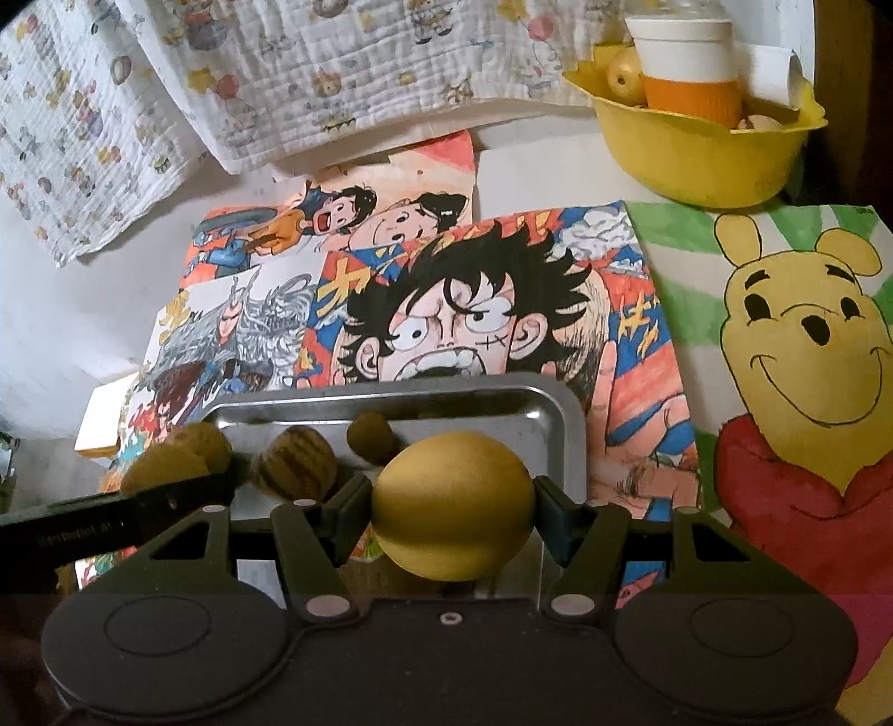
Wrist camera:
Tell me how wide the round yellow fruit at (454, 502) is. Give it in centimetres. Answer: 4.9 cm
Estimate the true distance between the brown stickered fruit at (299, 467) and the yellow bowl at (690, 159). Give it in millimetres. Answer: 316 mm
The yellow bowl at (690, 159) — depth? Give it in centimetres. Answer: 22.0 cm
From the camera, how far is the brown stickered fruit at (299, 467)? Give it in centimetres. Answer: 21.6 cm
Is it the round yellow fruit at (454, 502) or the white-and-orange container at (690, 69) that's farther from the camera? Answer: the white-and-orange container
